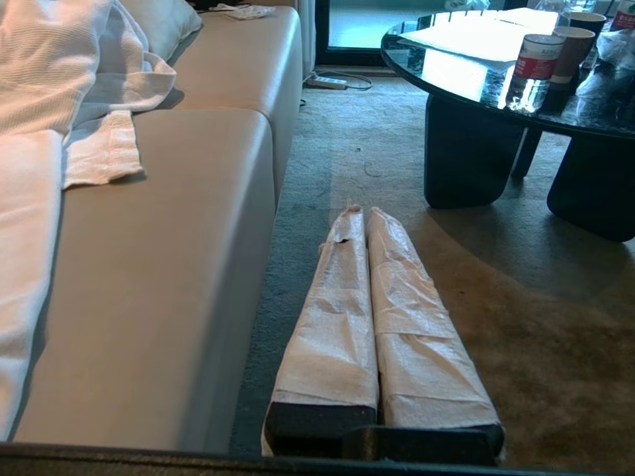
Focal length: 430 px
Relative to the camera, the rug at column 562, row 344 sits at a depth of 0.876 m.
The distance from the camera to the sofa at column 151, row 285 is 0.415 m.
The camera depth at point column 161, row 278 is 0.423 m.
Point column 460, row 203 sits 1.230 m from the camera.
Point column 362, row 79 appears at a camera distance of 2.055 m.
